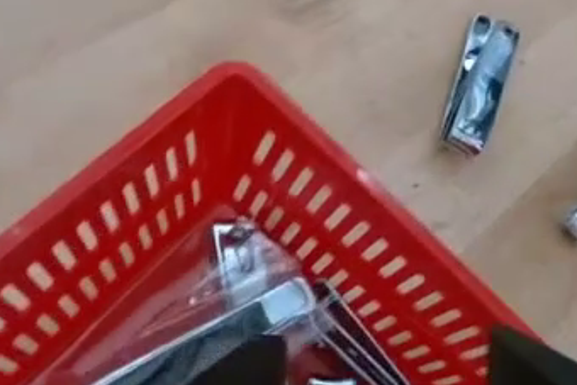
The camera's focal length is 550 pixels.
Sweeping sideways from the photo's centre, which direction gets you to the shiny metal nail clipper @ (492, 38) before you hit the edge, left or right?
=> Right.
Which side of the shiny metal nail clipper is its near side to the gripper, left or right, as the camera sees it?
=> Left.
